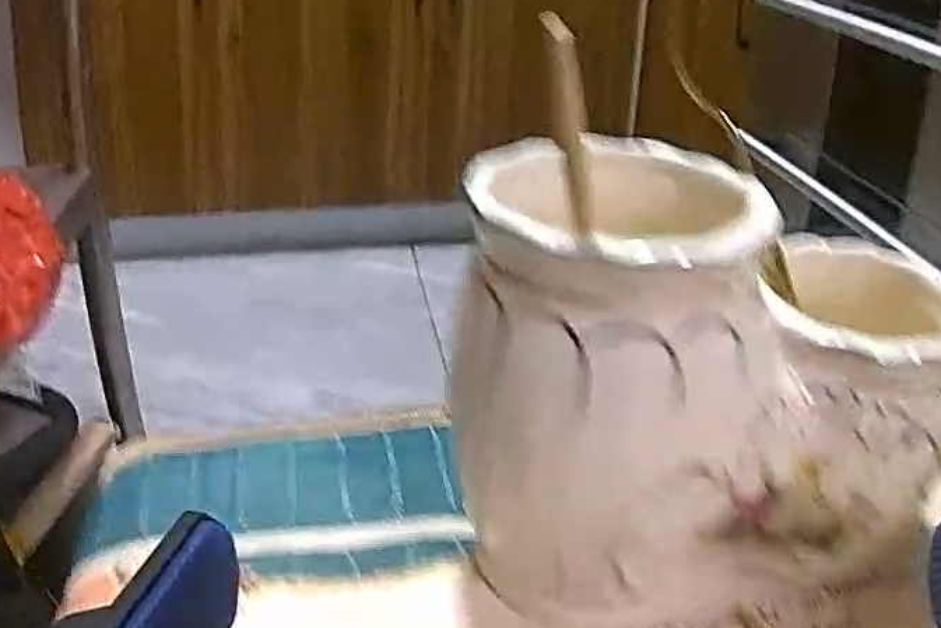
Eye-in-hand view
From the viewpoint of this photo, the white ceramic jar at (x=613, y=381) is 21 cm away.
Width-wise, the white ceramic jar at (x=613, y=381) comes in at 9 cm.
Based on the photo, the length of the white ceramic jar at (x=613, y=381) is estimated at 15 cm.
